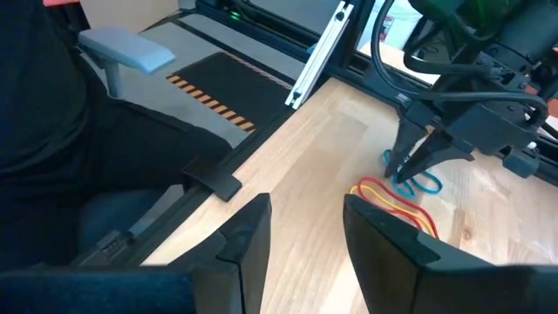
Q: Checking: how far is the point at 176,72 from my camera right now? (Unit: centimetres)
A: Roughly 174.0 centimetres
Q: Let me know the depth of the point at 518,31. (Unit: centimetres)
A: Roughly 22.2 centimetres
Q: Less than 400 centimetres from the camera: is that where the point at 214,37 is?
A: Yes
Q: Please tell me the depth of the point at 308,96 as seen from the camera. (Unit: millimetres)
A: Roughly 406 millimetres
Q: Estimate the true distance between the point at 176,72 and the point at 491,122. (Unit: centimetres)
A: Roughly 179.2 centimetres
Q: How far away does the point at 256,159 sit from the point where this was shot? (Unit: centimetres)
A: Roughly 31.3 centimetres
